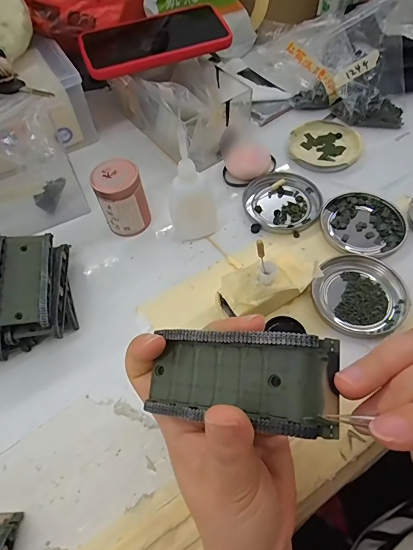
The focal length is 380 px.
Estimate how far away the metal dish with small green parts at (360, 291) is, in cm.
32.9
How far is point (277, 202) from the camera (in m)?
0.390
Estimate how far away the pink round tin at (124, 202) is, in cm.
36.8
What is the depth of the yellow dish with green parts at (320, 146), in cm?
43.4
